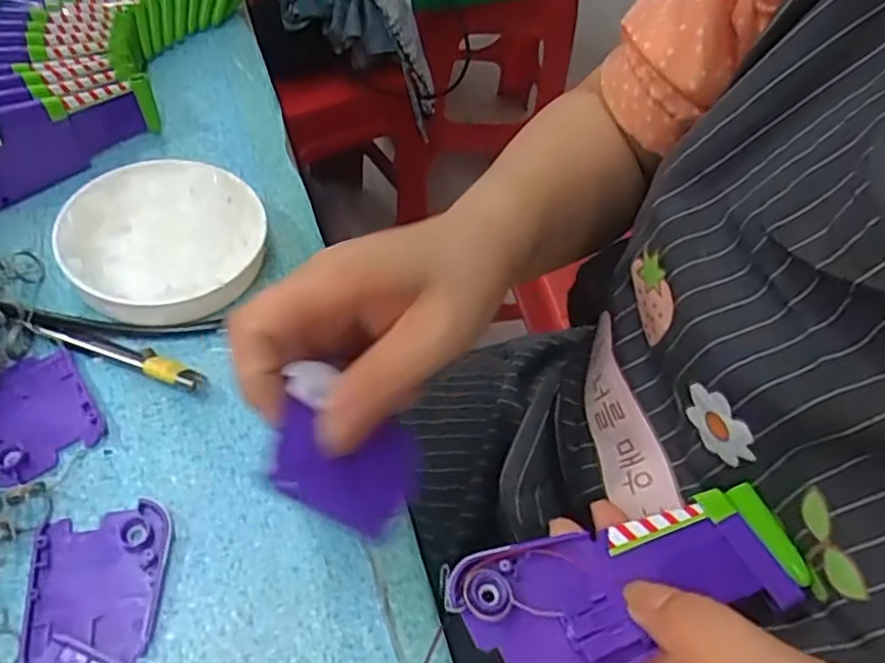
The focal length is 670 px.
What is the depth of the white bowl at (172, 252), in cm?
36.4
